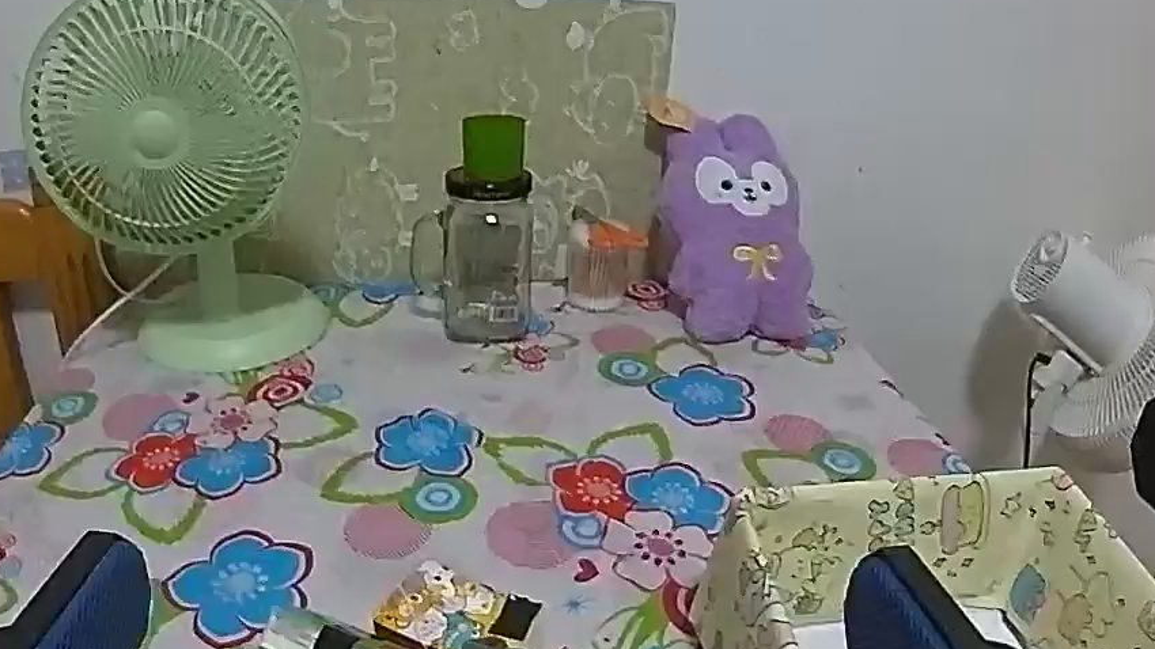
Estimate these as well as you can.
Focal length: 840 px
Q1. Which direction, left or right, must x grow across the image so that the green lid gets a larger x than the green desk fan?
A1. Right.

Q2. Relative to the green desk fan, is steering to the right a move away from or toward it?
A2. Away from.

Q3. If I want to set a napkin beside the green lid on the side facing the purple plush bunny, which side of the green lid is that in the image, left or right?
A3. Right.

